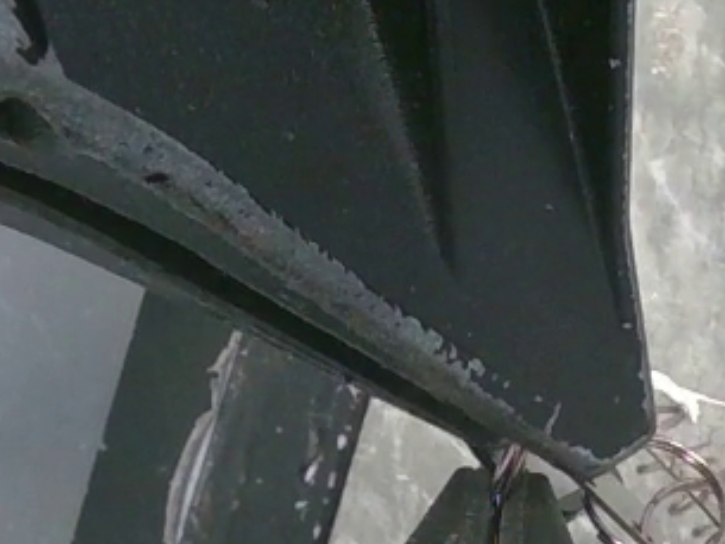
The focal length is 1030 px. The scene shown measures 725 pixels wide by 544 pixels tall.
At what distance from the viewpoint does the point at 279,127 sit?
0.092 meters

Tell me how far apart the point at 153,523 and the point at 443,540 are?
0.377m

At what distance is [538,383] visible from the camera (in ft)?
0.355

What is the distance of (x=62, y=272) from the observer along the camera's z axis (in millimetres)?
517

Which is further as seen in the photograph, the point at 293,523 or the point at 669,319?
the point at 293,523

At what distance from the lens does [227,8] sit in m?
0.089

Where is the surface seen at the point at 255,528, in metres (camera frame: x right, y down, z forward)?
(-0.044, 0.110, 0.445)

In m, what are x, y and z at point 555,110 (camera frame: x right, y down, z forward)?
(0.021, -0.017, 0.109)

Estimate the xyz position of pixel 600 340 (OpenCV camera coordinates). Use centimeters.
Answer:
(2.7, 0.8, 11.3)

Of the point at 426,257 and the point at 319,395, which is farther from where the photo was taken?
the point at 319,395

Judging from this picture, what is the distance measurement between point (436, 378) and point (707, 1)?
1.165ft

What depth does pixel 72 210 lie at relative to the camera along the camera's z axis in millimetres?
106

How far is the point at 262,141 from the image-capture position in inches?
3.57

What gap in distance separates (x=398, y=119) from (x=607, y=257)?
0.100 ft

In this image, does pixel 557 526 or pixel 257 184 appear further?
pixel 557 526

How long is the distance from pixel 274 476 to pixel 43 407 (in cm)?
12.5

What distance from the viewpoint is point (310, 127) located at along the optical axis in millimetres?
93

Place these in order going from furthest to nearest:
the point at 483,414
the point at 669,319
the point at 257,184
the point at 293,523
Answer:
the point at 293,523 > the point at 669,319 > the point at 483,414 > the point at 257,184

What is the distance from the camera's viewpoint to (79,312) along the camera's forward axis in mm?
507

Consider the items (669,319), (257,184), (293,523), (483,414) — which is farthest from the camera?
(293,523)

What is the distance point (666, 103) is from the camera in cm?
41.0

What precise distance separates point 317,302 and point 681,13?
362 millimetres
